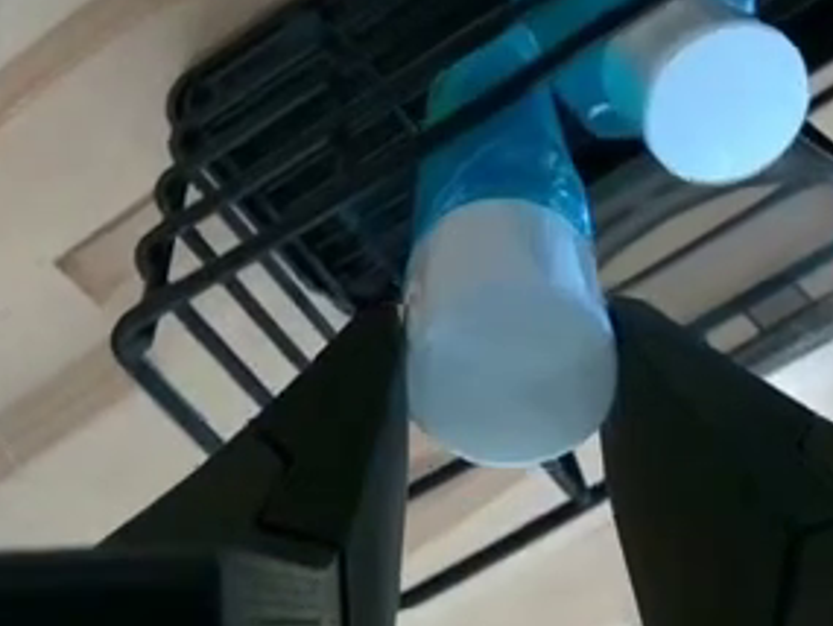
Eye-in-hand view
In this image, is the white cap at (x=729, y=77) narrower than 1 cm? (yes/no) No.
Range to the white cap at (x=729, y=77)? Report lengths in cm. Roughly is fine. It's roughly 14 cm from the lens.
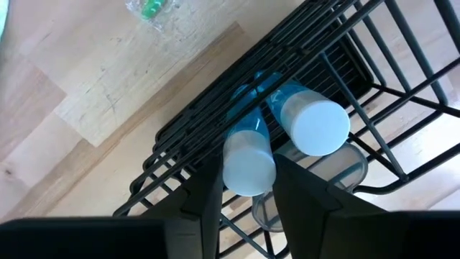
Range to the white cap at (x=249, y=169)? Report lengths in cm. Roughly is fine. It's roughly 9 cm from the lens.
